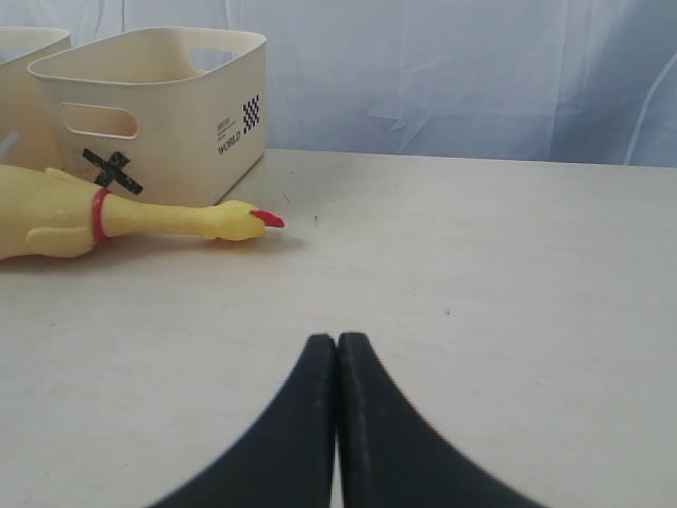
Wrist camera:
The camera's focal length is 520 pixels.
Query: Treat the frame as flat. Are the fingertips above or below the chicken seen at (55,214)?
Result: In the frame, the fingertips are below the chicken seen at (55,214).
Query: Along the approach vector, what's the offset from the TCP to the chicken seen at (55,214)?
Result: The chicken seen at (55,214): 328 millimeters.
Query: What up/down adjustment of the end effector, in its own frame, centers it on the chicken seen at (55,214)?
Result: Shift 71 millimeters down.
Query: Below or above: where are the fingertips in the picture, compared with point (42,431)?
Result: In the picture, the fingertips are above point (42,431).
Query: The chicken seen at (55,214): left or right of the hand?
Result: Hmm, left.
